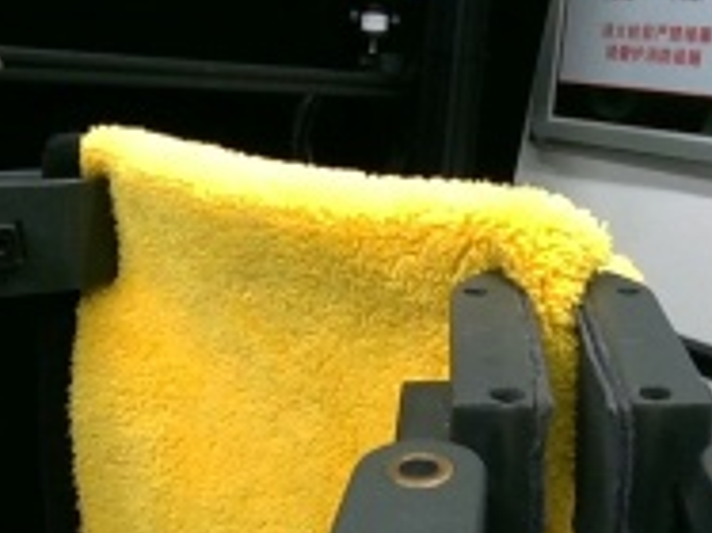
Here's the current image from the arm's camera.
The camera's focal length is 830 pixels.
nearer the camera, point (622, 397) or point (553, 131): point (622, 397)
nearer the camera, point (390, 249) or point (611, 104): point (390, 249)
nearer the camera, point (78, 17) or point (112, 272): point (112, 272)
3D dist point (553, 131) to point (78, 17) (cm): 84.9
